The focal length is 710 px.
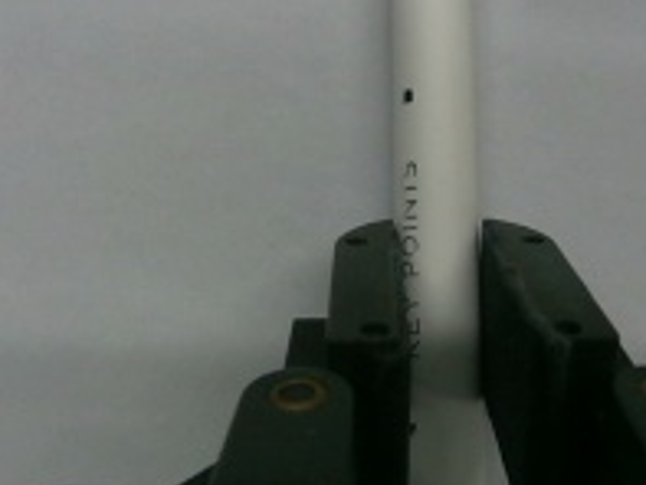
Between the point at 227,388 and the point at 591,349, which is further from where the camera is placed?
the point at 227,388

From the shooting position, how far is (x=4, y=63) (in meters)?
0.121

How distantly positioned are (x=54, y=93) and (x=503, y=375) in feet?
0.279

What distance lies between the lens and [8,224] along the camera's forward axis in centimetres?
11.8

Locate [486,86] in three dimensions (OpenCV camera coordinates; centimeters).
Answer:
(2.7, -2.5, 11.4)

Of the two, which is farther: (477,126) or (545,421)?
(477,126)

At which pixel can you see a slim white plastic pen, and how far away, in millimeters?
(434, 152), 92 millimeters

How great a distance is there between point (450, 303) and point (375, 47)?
0.048 metres

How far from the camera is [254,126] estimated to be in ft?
0.381

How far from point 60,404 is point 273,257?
40 millimetres

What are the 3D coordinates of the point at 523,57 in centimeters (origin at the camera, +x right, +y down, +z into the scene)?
(3.3, -3.0, 11.3)

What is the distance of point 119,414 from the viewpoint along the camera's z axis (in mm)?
114

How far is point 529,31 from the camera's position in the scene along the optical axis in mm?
114

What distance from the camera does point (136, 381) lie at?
11.4cm

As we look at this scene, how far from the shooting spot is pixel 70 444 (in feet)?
0.374

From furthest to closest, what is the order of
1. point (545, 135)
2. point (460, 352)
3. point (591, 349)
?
point (545, 135) > point (460, 352) > point (591, 349)

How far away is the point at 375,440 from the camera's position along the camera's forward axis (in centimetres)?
7.3

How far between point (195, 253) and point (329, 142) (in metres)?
0.028
